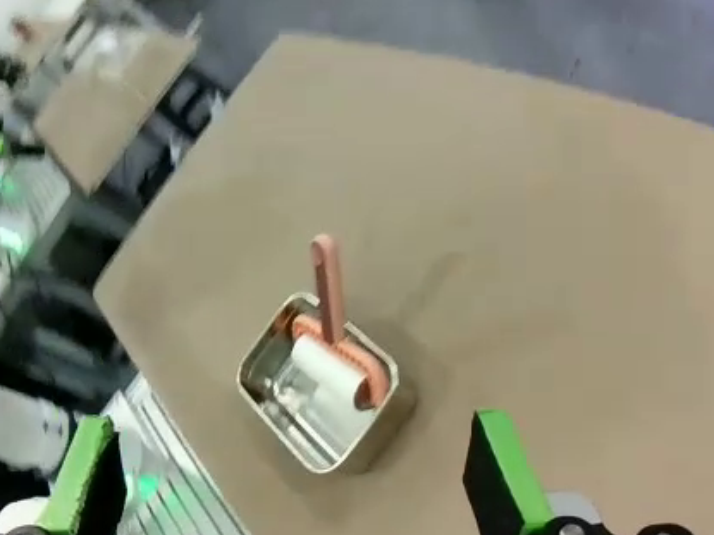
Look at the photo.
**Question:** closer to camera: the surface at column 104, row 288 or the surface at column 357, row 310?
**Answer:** the surface at column 357, row 310

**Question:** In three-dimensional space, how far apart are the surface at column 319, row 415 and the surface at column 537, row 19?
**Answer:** around 176.4 cm

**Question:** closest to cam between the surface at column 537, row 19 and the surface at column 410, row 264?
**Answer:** the surface at column 410, row 264

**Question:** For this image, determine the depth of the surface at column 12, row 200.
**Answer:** around 208.4 cm

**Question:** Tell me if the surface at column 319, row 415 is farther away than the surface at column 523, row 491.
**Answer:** yes

